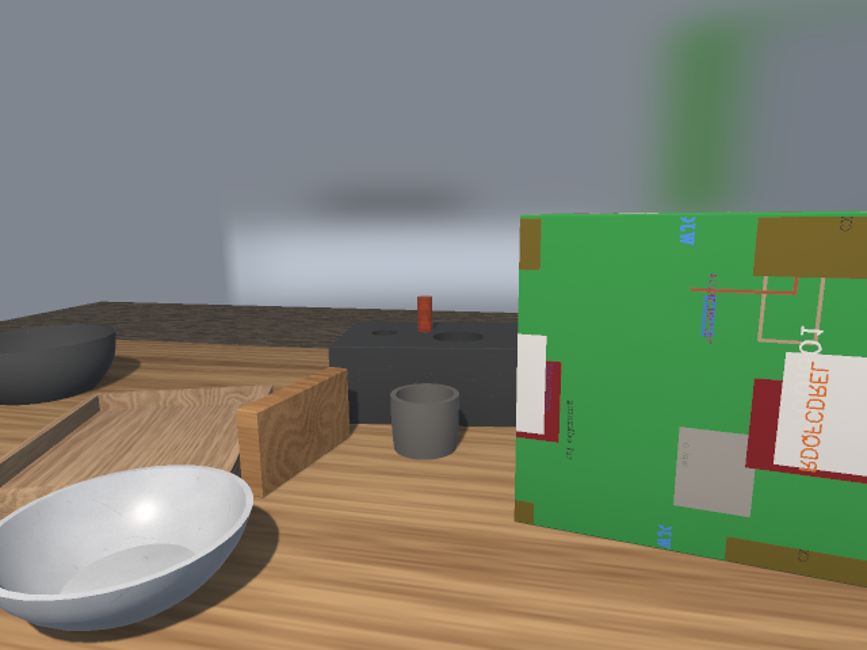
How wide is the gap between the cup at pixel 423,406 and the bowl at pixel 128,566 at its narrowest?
0.12 m
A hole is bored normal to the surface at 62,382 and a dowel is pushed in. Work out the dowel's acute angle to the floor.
28 degrees
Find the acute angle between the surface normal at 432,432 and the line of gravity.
88 degrees
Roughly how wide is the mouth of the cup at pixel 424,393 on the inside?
0.04 m
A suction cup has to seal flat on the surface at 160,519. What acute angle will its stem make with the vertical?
46 degrees
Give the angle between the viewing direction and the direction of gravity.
79 degrees
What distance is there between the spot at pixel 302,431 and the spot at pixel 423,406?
0.08 m
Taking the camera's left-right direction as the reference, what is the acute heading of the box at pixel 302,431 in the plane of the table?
68 degrees
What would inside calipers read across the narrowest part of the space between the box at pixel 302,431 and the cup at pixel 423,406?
0.03 m
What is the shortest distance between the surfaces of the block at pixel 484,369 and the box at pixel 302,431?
0.02 m
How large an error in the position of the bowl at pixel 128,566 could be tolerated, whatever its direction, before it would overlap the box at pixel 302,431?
0.03 m
